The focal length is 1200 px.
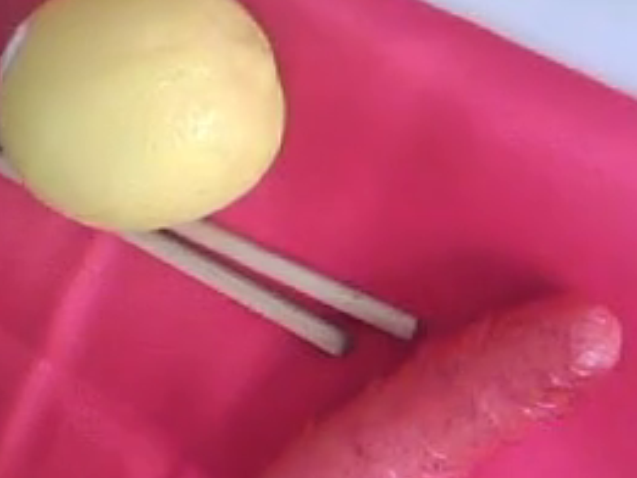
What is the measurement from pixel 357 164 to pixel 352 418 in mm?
59

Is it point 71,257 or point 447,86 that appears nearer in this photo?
point 447,86

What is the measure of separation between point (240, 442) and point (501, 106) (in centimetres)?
10.2

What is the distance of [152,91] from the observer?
0.241 meters

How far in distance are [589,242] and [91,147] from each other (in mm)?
111

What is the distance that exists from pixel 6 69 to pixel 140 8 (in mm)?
33

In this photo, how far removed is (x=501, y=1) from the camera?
0.904 feet

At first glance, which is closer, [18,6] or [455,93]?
[455,93]

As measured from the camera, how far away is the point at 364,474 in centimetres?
26.3

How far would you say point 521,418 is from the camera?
25.6 cm

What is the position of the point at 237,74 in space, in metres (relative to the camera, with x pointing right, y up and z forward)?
(-0.017, 0.034, 0.249)

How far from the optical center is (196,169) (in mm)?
250

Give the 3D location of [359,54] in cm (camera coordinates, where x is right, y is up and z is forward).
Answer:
(0.9, 4.2, 27.5)

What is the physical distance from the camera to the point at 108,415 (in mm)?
300

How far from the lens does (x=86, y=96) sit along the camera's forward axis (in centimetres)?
24.2

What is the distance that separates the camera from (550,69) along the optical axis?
0.266m

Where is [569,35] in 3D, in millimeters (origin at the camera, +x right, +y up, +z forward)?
(56, 46, 273)

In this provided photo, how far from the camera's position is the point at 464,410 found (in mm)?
257

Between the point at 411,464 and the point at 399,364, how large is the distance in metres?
0.028

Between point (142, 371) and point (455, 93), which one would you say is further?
point (142, 371)

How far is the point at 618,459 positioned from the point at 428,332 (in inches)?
2.00
